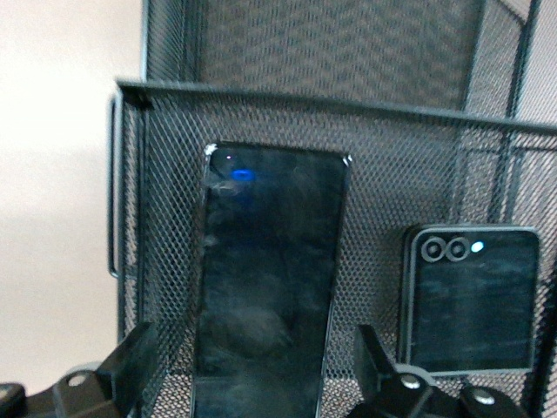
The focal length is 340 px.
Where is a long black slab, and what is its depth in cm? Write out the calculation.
Location: (265, 279)
Endpoints: (201, 279), (333, 287)
Size in pixels = √((333 − 201)² + (287 − 279)²) = 132 px
Actual size ≈ 6.8 cm
Depth = focal length × actual size ÷ size in pixels = 340 × 6.8 ÷ 132 = 17.5 cm
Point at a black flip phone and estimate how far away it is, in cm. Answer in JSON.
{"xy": [470, 300], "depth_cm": 17.8}
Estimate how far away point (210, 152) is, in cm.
16.2
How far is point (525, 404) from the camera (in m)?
0.212
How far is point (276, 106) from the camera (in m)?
0.157
